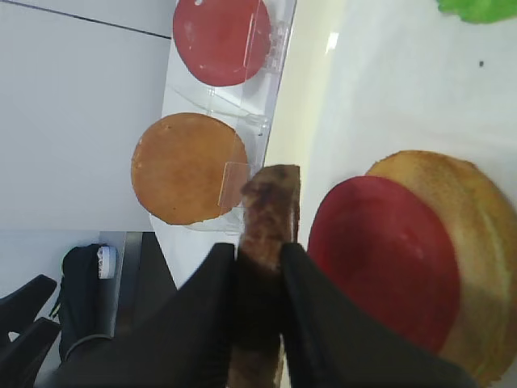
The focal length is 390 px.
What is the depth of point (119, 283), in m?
0.883
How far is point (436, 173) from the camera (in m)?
0.151
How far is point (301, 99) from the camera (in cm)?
25.8
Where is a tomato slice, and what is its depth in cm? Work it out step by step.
Position in the image: (381, 244)
Opposite edges: (324, 198), (457, 310)
Size in pixels = √((457 - 324)² + (310 - 198)²) = 174 px
Actual size ≈ 7.7 cm
Distance from the camera = focal length × actual size / size in pixels = 390 × 7.7 / 174 = 17.3 cm
